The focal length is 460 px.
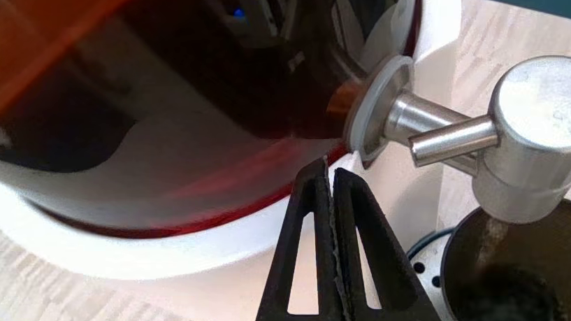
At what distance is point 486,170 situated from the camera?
0.12 meters

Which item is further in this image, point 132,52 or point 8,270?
point 8,270

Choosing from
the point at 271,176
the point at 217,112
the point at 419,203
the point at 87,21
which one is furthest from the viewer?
the point at 419,203

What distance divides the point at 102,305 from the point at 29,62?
1.201ft

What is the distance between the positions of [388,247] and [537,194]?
0.04 m

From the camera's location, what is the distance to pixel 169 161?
120 millimetres

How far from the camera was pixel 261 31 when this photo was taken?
0.338ft

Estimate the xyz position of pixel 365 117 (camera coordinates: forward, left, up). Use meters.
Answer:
(0.138, -0.024, 0.013)

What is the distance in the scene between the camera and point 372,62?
13.8 cm

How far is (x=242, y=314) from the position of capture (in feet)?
0.68

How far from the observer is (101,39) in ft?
0.30

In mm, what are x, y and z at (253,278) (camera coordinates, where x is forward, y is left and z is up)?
(161, 12, -43)

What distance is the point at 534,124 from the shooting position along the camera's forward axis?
0.310 ft

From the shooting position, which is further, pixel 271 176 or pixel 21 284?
pixel 21 284

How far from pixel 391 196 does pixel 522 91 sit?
0.365 ft

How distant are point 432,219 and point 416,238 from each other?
16 mm

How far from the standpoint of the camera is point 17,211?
0.16m
